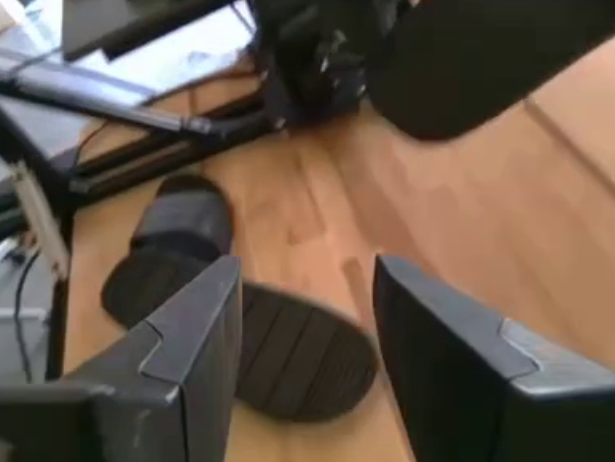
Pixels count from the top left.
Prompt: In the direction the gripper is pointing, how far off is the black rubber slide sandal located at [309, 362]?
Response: 24.1 cm

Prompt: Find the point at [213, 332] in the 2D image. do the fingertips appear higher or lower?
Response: higher

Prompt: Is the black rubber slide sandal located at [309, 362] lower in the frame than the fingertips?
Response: yes

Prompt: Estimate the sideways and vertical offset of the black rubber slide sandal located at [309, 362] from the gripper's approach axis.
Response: right 2.6 cm / down 22.1 cm

